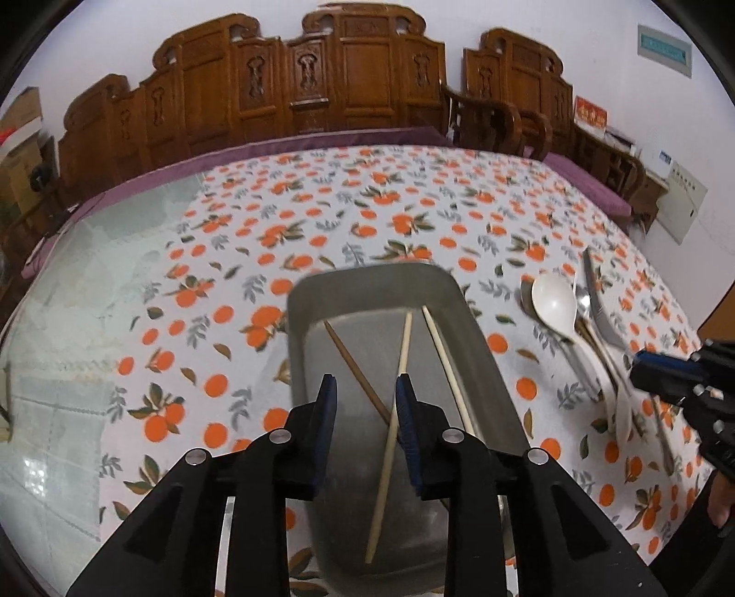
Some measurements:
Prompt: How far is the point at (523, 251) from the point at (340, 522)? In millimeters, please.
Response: 351

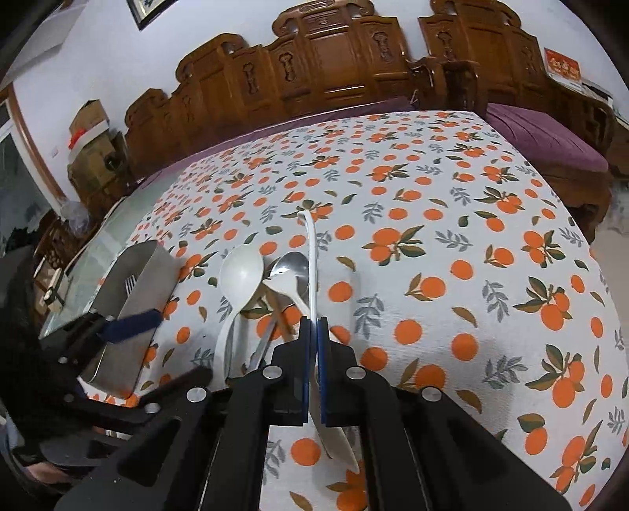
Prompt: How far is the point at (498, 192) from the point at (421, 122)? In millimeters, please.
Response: 278

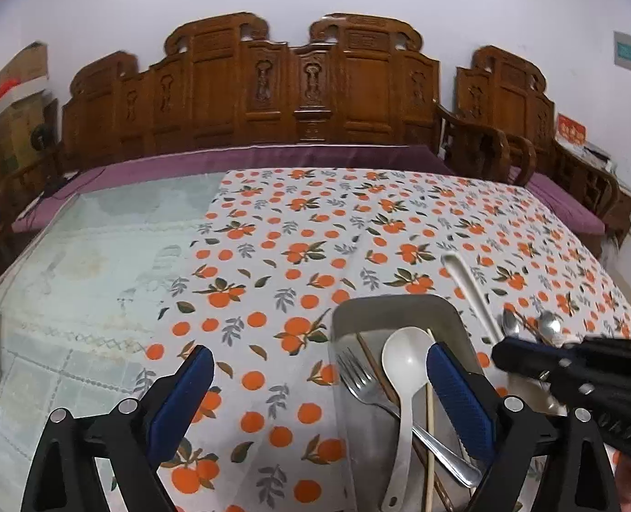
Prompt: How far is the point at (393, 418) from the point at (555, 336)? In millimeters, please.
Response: 250

